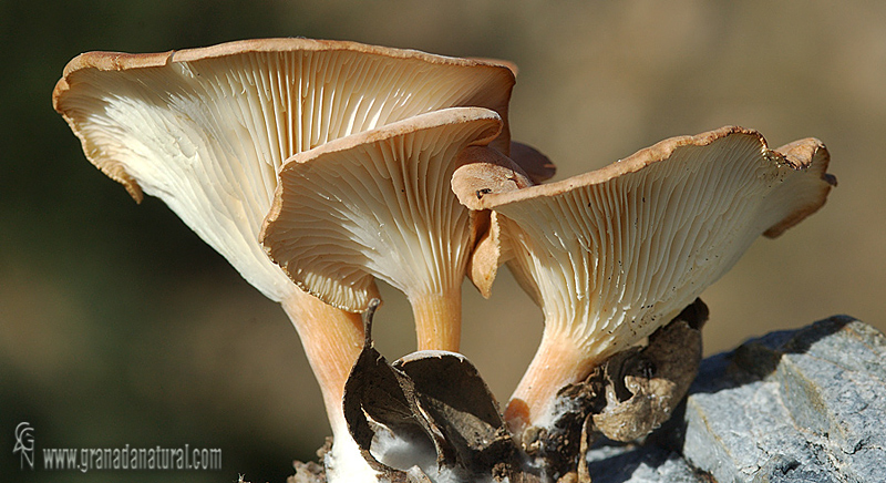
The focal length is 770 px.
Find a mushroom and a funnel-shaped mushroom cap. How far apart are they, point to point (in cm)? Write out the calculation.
Mushroom: at (639, 244), depth ≈ 9.1 cm
Funnel-shaped mushroom cap: at (249, 122), depth ≈ 9.3 cm
Offset across the image ≈ 4.9 cm
Depth offset = 9.3 - 9.1 = 0.2 cm
Straight-line distance = √(offset across the image² + depth offset²) = √(4.9² + 0.2²) = 4.9 cm
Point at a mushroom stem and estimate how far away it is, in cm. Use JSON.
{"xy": [327, 348], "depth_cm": 10.7}
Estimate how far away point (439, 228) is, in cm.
9.8
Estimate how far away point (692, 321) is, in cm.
10.7
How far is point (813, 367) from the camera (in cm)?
10.3
